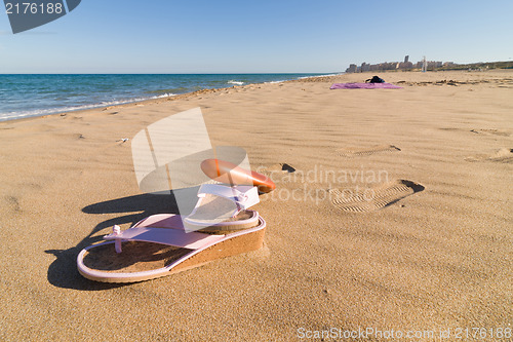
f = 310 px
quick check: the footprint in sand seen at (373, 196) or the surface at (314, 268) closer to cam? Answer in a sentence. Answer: The surface at (314, 268) is in front.
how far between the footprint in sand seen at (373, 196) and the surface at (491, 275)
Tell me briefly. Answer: roughly 29.7 cm
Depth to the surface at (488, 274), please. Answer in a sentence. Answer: The depth is 52.1 cm.
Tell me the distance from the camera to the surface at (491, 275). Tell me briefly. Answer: Estimated at 51.9 cm.
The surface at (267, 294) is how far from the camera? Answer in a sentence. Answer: It's roughly 51.1 cm from the lens.
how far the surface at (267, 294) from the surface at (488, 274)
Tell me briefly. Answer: Straight line: 37.2 cm.
